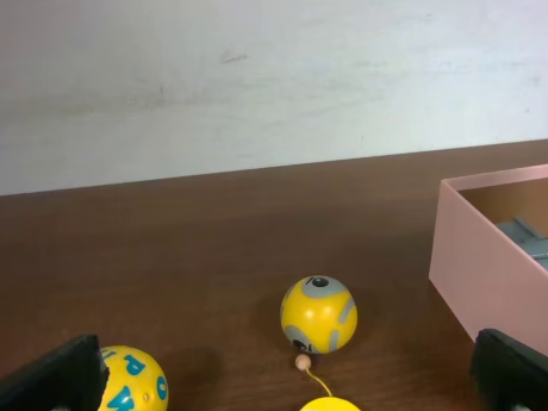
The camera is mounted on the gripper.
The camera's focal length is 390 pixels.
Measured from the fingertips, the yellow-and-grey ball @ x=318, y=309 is 6.9 inches away.
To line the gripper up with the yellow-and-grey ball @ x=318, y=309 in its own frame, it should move 0.7 inches right and 4.1 inches down.
